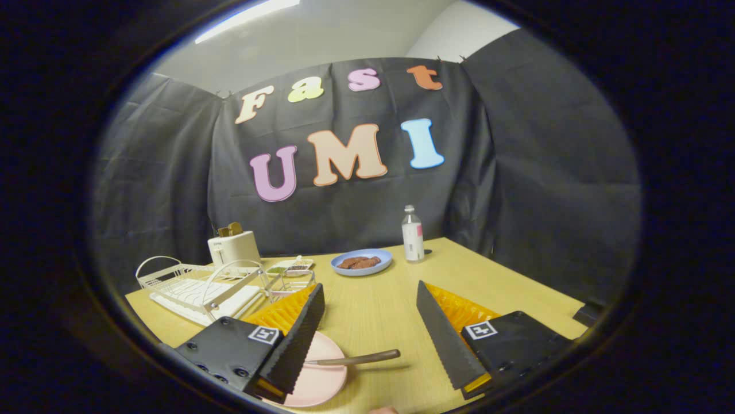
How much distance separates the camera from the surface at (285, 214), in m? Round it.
Roughly 0.89 metres from the viewpoint.

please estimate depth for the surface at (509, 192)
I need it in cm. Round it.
72 centimetres or so.

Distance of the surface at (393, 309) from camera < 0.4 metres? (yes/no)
Yes.

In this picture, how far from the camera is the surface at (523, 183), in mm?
630 millimetres.

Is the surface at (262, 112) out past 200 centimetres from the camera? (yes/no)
No.

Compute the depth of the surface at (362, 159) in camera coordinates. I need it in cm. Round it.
About 87 centimetres from the camera.

